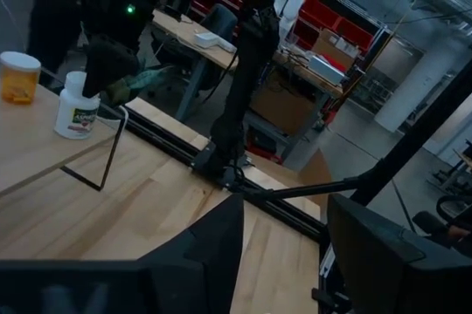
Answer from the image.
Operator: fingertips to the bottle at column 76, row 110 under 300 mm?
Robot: Nope
